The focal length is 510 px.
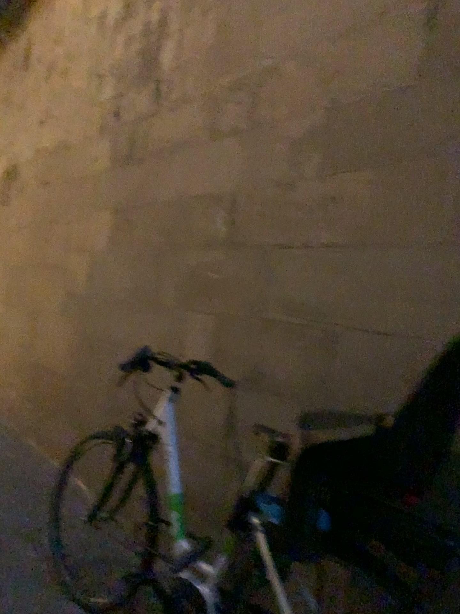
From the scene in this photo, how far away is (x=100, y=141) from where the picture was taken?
346cm

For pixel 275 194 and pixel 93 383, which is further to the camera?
pixel 93 383

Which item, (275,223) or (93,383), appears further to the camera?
(93,383)

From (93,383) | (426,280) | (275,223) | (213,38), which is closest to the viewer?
(426,280)

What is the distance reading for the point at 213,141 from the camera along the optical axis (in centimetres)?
249

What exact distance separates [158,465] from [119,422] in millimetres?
447

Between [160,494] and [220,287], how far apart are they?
1.02 metres

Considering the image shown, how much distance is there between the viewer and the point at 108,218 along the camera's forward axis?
324 cm

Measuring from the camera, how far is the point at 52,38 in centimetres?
440

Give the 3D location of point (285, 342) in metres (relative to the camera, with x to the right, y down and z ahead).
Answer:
(0.22, 0.17, 1.98)

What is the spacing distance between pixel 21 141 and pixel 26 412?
249cm

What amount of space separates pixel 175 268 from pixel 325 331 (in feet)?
3.40

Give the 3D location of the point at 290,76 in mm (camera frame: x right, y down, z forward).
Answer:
(254, -932, 2137)

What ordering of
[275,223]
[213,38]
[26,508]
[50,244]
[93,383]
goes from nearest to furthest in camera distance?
[275,223] → [213,38] → [26,508] → [93,383] → [50,244]

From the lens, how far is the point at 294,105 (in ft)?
6.87

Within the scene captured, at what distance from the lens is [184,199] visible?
2621 mm

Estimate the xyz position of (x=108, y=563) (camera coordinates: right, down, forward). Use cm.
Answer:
(-55, 120, 234)

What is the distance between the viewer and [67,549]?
2.43 metres

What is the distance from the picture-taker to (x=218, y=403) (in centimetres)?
226

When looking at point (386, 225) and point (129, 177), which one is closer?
point (386, 225)

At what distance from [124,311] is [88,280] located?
1.79 ft

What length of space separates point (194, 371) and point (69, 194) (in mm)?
2150

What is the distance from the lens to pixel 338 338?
180 cm
